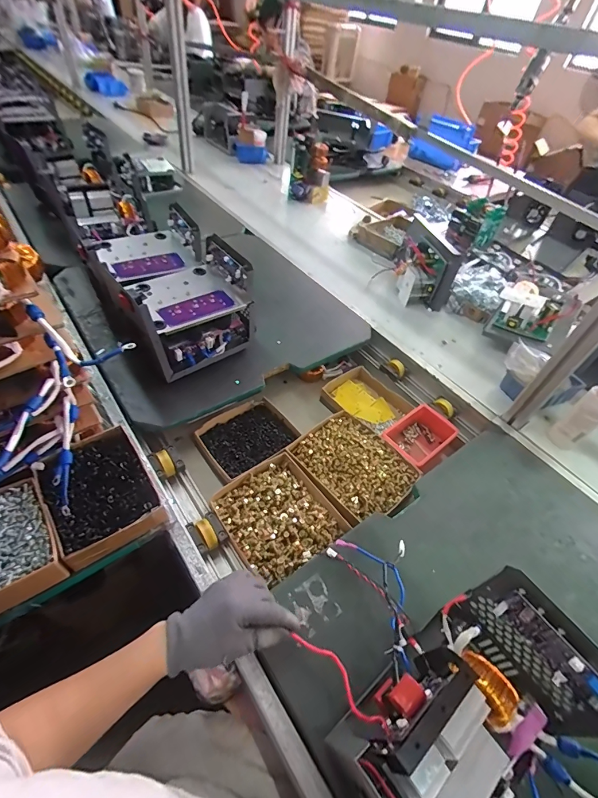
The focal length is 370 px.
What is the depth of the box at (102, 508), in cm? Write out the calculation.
Edges: (51, 521), (148, 473)
Actual span ≈ 15.8 cm
Span in pixels = √((148 − 51)² + (521 − 473)²) = 108 px
Distance = focal length × actual span / span in pixels = 370 × 15.8 / 108 = 54.1 cm
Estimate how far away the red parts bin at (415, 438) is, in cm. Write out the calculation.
Edges: (395, 422), (438, 462)
Actual span ≈ 12.5 cm
Span in pixels = √((438 − 395)² + (462 − 422)²) = 59 px
Distance = focal length × actual span / span in pixels = 370 × 12.5 / 59 = 78.4 cm
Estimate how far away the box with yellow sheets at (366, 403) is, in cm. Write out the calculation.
Edges: (330, 379), (390, 426)
Actual span ≈ 17.4 cm
Span in pixels = √((390 − 330)² + (426 − 379)²) = 76 px
Distance = focal length × actual span / span in pixels = 370 × 17.4 / 76 = 84.7 cm
